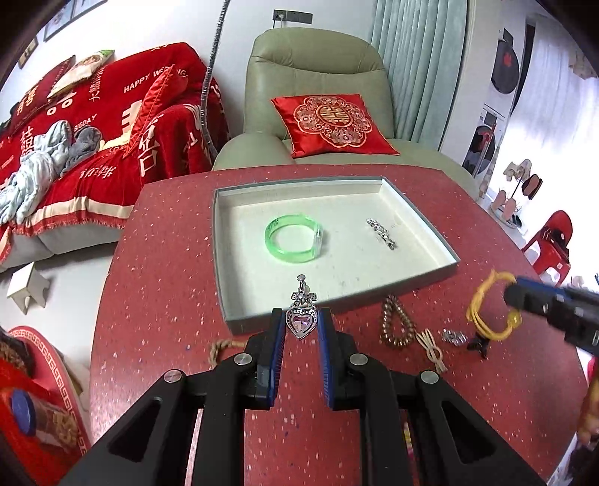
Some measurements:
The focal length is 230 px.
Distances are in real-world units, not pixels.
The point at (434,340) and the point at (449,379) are 5.0 cm apart.
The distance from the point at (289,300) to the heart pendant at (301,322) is 11.4 cm.
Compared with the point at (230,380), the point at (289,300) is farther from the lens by 17.4 cm.
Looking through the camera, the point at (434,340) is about 21.4 cm away.
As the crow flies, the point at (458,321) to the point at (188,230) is 38.3 cm.
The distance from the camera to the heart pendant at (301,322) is 12.4 cm.
